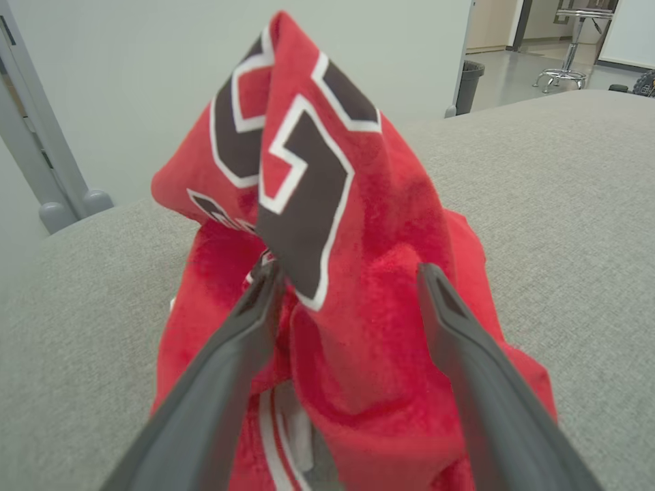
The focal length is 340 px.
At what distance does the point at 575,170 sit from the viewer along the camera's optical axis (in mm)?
327

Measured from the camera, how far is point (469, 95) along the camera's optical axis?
1101mm

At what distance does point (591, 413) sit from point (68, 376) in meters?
0.26

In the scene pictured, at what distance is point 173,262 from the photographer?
23.3 centimetres

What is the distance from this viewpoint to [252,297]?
9.5 centimetres

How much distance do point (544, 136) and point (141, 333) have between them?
0.47 m

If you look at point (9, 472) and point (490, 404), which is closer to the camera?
point (490, 404)

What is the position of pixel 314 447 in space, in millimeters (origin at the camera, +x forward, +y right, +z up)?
(134, -5, -81)

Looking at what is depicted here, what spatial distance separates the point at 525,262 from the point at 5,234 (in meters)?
0.73

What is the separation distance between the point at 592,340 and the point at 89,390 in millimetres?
263

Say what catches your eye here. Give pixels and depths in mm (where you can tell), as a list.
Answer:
- jersey [312, 170]
- seat [618, 239]: 240 mm

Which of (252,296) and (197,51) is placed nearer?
(252,296)

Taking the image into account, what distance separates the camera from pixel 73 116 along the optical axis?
0.51 meters

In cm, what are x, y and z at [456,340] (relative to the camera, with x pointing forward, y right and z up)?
(7.8, 3.1, -2.3)

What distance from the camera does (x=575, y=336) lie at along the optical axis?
0.569ft

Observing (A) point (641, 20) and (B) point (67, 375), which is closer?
(B) point (67, 375)

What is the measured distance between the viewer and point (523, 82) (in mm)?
2324

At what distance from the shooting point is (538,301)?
0.631 feet
